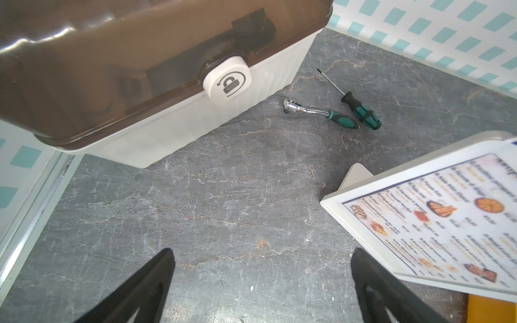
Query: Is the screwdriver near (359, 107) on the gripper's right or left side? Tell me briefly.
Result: Measured against the claw, the screwdriver near (359, 107) lies right.
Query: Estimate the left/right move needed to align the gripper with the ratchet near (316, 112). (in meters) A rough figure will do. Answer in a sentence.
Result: I need to move sideways to line up with the ratchet near (316, 112), and the move is 0.10 meters right.
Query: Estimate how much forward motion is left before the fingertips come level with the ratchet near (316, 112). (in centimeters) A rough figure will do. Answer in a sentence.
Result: The approach depth from the fingertips to the ratchet near (316, 112) is about 27 centimeters.
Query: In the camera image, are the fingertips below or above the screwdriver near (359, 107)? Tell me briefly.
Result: The fingertips appear below the screwdriver near (359, 107) in the camera image.
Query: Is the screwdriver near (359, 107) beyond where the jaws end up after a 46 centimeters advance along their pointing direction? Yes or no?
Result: no
